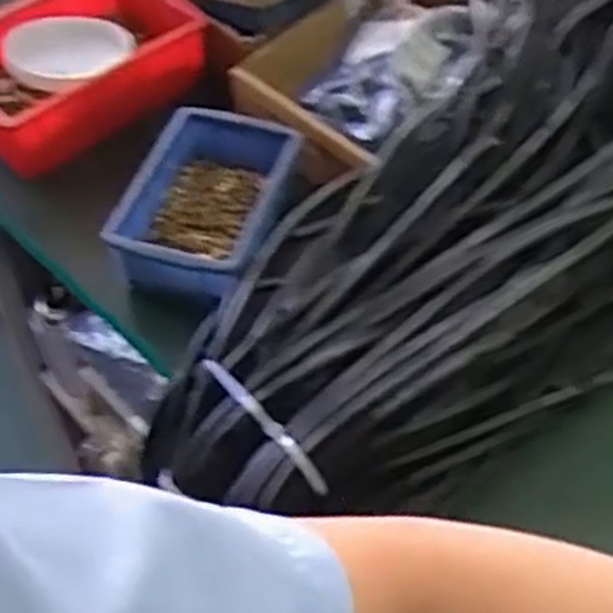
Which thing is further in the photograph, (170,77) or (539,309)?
(170,77)

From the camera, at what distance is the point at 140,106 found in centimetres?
75.9

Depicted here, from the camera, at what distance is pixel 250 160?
700 mm

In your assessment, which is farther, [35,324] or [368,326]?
[35,324]

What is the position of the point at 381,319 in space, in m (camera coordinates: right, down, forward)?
(0.044, 0.008, 0.552)

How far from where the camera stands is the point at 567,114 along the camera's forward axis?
26.52 inches

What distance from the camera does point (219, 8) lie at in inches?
29.36

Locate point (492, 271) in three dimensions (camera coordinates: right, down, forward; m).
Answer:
(0.114, -0.021, 0.577)

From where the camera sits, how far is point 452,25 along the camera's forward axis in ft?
2.46

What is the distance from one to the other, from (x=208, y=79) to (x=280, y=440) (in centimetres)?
35.0

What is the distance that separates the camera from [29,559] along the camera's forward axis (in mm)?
238

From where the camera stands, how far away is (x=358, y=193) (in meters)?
0.62

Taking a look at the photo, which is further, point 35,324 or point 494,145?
point 35,324

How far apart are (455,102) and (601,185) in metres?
0.12

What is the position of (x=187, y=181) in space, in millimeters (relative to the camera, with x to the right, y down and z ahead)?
(-87, -92, 687)

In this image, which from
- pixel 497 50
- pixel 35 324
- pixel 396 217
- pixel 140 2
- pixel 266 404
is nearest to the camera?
pixel 266 404

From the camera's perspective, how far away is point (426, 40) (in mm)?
734

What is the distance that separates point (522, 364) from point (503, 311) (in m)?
0.03

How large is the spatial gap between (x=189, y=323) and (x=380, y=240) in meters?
0.15

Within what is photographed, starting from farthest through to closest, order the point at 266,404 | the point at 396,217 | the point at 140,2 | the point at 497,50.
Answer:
the point at 140,2 → the point at 497,50 → the point at 396,217 → the point at 266,404

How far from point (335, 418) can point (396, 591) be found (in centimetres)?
17.8

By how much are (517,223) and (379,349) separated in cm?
14.2

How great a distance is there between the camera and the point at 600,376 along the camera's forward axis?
0.58 meters
